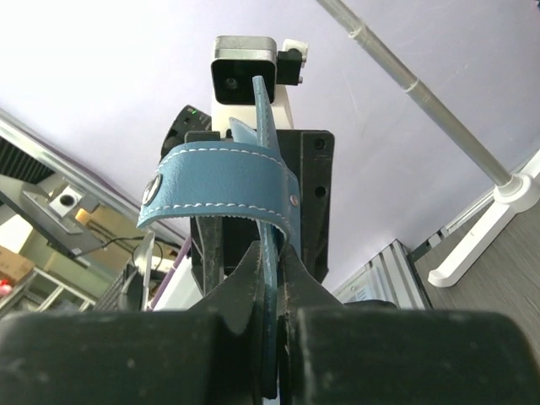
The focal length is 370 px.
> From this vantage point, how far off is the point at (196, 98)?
646 millimeters
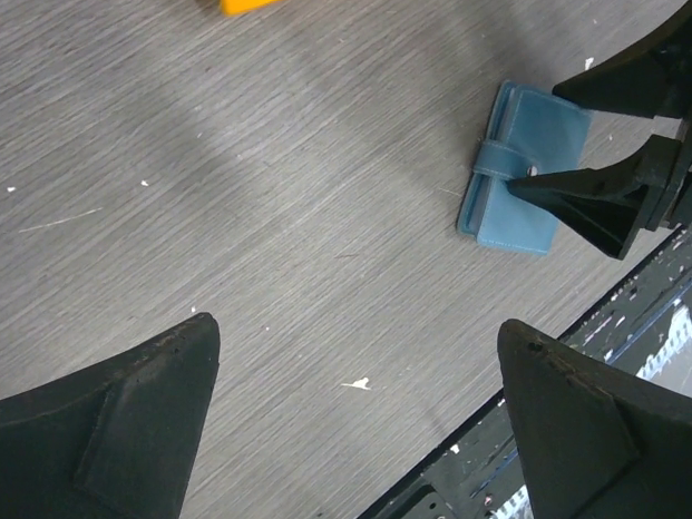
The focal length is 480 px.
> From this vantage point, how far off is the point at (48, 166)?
224 millimeters
